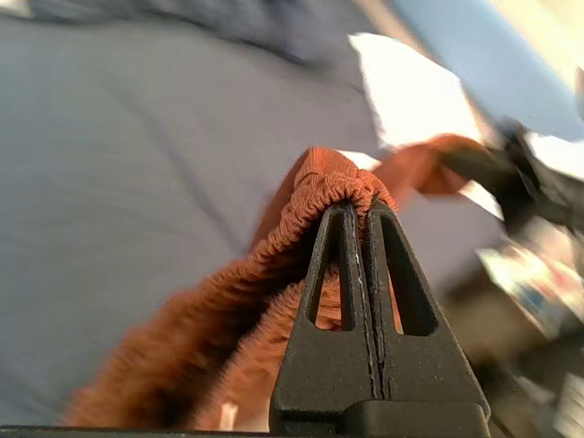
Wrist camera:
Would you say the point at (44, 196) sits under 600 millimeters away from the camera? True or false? False.
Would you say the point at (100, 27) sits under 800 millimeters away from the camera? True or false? False.
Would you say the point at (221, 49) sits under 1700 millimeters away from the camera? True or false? True.
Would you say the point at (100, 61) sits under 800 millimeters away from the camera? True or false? False.
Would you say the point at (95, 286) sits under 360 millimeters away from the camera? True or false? False.
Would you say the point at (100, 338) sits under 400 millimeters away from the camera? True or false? False.
